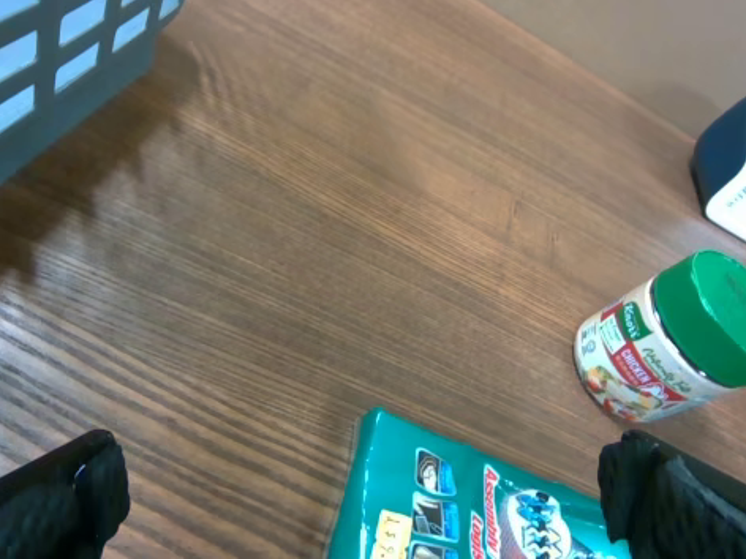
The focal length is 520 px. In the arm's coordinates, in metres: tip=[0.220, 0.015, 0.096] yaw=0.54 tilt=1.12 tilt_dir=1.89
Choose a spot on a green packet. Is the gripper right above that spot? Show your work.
Green packet: pixel (441, 502)
Where the gripper would land: (239, 540)
Error right in the picture ~ 0.071 m
Error up in the picture ~ 0.015 m
Picture right, in the arm's axes = (cos(yaw), sin(yaw)) = (cos(0.54), sin(0.54)) = (0.858, 0.514)
Picture up, in the arm's axes = (-sin(yaw), cos(yaw)) = (-0.514, 0.858)
Move = error right * picture right + error up * picture up = 0.071 * (0.858, 0.514) + 0.015 * (-0.514, 0.858) = (0.053, 0.049) m
Target = tip + move = (0.220, 0.015) + (0.053, 0.049) = (0.273, 0.064) m
Length of the move = sqrt(0.053**2 + 0.049**2) = 0.072 m
Lined up (within 0.02 m)? 0.072 >= 0.02, so no
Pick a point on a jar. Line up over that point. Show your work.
Jar: pixel (691, 338)
Where the gripper would land: (239, 540)
Error right in the picture ~ 0.179 m
Error up in the picture ~ 0.085 m
Picture right, in the arm's axes = (cos(yaw), sin(yaw)) = (cos(0.54), sin(0.54)) = (0.858, 0.514)
Picture up, in the arm's axes = (-sin(yaw), cos(yaw)) = (-0.514, 0.858)
Move = error right * picture right + error up * picture up = 0.179 * (0.858, 0.514) + 0.085 * (-0.514, 0.858) = (0.110, 0.165) m
Target = tip + move = (0.220, 0.015) + (0.110, 0.165) = (0.330, 0.180) m
Length of the move = sqrt(0.110**2 + 0.165**2) = 0.198 m
Lined up already (within 0.02 m)? 0.198 >= 0.02, so no
